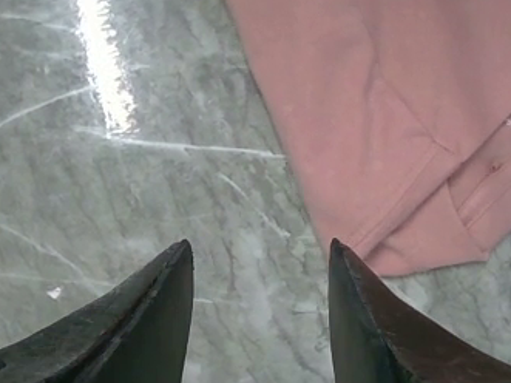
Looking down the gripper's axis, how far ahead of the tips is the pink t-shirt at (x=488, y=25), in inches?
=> Approximately 6.6 inches
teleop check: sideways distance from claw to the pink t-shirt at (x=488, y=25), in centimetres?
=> 10.6 centimetres to the right
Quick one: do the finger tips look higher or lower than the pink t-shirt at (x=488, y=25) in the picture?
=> Lower
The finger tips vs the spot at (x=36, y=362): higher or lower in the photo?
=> Higher
